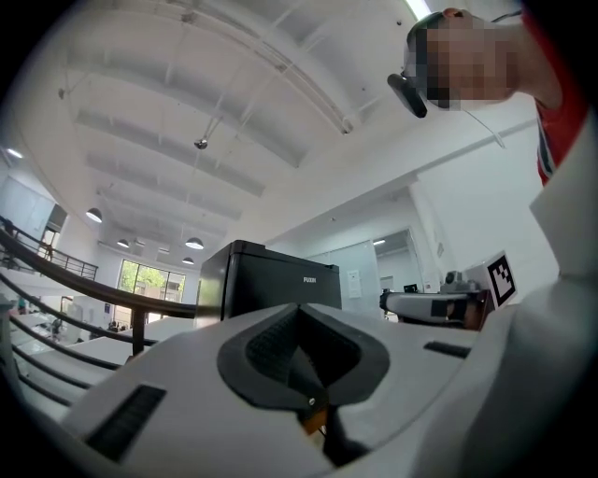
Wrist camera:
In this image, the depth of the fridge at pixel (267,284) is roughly 0.29 metres.
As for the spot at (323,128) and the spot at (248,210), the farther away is the spot at (248,210).
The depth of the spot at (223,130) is 2.08 metres.
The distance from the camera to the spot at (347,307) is 3.30 metres.
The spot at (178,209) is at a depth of 3.89 metres.
